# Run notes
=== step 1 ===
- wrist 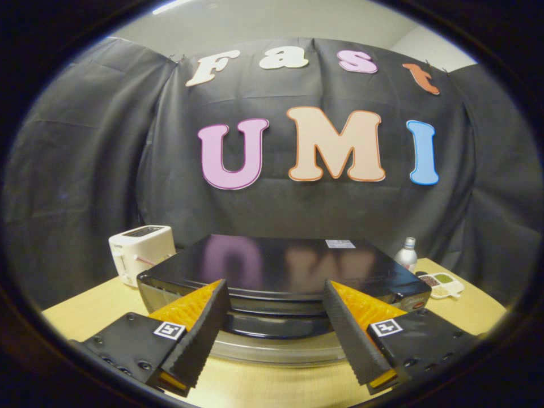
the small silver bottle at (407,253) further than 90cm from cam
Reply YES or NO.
NO
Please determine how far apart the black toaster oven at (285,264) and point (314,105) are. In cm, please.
68
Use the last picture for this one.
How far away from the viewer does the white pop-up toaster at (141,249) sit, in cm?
38
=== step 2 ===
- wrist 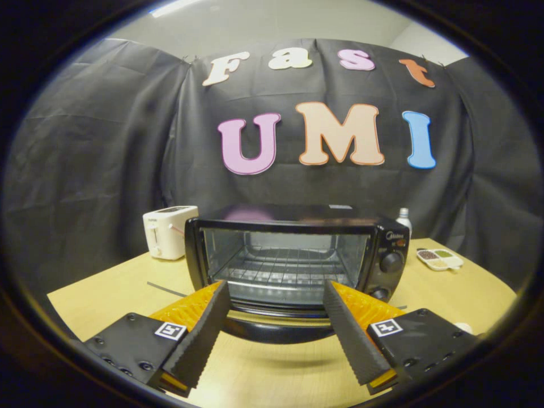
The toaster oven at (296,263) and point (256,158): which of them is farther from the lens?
point (256,158)
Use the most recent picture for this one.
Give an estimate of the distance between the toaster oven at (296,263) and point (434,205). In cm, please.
76
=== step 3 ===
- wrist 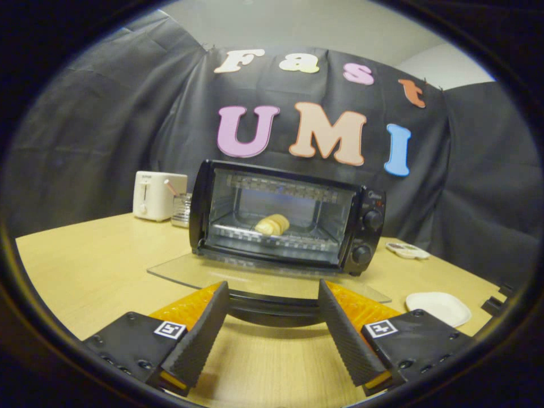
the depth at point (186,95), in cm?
85
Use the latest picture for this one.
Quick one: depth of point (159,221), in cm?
53
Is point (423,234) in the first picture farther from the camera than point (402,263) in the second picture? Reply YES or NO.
YES
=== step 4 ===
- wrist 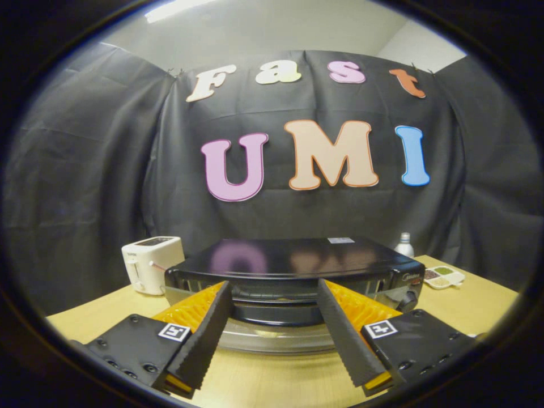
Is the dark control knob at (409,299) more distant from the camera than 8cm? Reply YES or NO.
YES
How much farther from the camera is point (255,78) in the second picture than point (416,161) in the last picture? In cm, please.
12
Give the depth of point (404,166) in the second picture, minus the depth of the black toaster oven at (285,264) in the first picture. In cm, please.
42
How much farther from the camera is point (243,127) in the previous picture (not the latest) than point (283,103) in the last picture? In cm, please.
11
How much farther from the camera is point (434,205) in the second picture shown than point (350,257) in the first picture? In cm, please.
38
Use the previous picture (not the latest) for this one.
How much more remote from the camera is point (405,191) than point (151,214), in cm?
30
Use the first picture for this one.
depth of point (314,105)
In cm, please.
62
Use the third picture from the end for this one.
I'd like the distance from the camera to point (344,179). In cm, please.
71
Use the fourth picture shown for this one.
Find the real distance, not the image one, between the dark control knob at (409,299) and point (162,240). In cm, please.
70
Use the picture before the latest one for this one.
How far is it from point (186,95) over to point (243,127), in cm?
49
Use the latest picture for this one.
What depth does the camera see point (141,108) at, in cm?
70
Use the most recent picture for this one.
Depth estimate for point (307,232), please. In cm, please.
70
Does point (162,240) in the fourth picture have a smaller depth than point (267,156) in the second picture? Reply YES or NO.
YES
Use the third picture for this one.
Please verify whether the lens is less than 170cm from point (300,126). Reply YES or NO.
YES
